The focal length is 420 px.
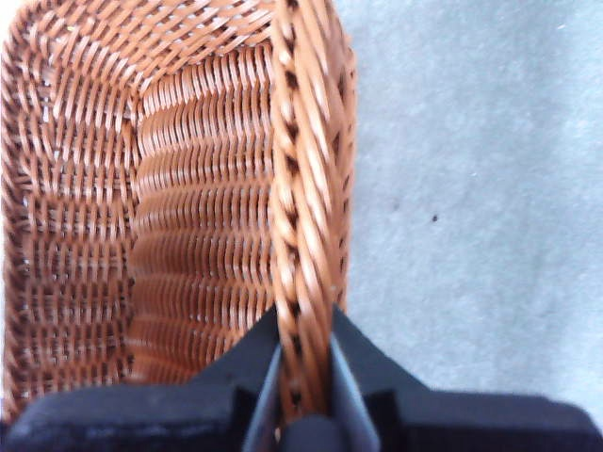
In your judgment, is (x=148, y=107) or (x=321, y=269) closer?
(x=321, y=269)

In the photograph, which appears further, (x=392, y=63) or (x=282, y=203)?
(x=392, y=63)

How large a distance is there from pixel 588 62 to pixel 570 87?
1.5 cm

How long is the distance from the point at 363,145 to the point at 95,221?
0.546ft

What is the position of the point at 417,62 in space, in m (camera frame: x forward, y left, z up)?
(0.267, -0.068, 0.102)

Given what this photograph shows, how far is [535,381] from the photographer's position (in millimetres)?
217

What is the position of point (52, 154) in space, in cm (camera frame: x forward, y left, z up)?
(23.1, 13.9, 3.8)

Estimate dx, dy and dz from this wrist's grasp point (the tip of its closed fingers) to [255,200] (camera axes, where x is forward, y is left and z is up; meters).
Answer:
(0.060, 0.024, 0.037)

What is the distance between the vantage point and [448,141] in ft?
0.826

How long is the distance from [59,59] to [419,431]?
254 millimetres

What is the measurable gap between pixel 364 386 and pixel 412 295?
0.176m

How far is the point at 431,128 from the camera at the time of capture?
257 mm

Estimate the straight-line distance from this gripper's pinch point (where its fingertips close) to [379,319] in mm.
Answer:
131

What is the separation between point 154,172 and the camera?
0.245 metres

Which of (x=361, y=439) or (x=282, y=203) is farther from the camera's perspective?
(x=282, y=203)

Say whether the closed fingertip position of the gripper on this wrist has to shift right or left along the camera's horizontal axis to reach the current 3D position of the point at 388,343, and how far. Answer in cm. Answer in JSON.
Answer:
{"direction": "right", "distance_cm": 4.7}

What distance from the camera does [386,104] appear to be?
271 millimetres

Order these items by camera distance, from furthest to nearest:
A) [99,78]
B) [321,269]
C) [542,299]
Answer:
1. [99,78]
2. [542,299]
3. [321,269]

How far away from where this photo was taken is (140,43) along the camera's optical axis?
0.222m

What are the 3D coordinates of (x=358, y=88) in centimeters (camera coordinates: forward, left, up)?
(28.2, -3.3, 9.1)

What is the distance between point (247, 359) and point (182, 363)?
136mm

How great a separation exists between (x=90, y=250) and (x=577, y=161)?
0.267m

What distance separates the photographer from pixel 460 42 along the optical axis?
257 millimetres

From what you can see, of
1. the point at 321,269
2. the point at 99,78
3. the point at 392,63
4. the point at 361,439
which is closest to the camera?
the point at 361,439

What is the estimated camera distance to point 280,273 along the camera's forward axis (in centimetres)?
9.8

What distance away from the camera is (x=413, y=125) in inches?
10.32

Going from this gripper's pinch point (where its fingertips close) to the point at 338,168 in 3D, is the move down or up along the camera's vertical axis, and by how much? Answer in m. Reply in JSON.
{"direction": "up", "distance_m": 0.041}
